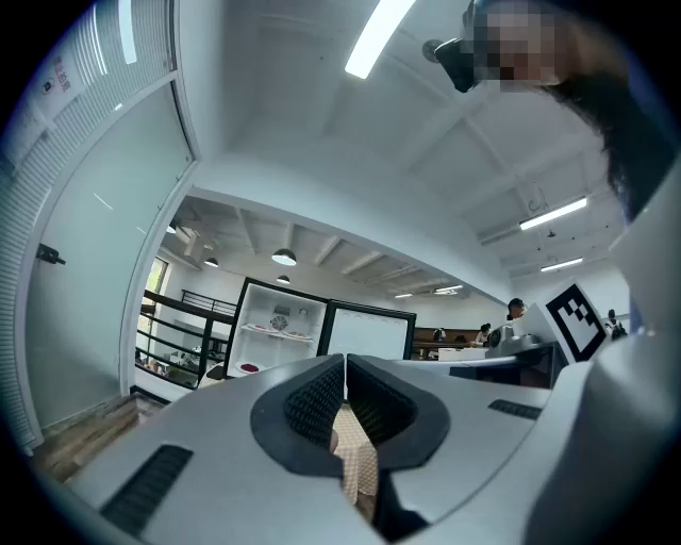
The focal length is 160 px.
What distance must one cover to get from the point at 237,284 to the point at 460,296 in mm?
7847

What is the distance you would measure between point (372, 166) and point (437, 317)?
17.506ft

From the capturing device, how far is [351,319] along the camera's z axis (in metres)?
0.714

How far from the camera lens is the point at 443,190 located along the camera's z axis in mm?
2502

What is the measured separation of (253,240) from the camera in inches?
189.07

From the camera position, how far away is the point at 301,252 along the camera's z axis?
5.360 m

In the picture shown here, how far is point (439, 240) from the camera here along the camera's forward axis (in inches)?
98.12

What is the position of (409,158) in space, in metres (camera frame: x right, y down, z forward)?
(1.089, -1.868, 2.178)

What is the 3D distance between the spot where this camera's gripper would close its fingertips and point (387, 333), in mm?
645

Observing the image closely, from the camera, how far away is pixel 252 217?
12.769ft

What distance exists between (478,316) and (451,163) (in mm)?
5001

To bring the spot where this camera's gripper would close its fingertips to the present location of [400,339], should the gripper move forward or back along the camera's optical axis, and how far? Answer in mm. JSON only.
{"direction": "forward", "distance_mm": 557}

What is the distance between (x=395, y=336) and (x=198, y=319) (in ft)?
19.260

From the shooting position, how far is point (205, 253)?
15.113ft

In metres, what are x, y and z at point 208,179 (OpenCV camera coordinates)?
(-1.498, -1.045, 1.333)

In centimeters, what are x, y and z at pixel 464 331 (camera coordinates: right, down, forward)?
(422.6, 204.0, 458.9)

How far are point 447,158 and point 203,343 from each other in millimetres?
3840

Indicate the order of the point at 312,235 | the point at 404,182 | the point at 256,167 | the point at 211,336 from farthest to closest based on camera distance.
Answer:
1. the point at 312,235
2. the point at 404,182
3. the point at 256,167
4. the point at 211,336

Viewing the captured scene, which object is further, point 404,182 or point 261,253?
point 261,253

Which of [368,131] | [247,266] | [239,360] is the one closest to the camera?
[239,360]

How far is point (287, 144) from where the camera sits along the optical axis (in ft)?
6.044

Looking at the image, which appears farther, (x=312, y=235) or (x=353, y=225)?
(x=312, y=235)

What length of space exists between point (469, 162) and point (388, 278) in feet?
13.222

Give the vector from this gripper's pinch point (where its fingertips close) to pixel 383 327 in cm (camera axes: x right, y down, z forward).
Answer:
(17.9, 19.4, 58.4)

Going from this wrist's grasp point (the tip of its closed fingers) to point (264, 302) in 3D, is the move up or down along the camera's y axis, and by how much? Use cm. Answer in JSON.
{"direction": "down", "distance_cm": 11.6}

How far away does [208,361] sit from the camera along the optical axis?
108.1 cm
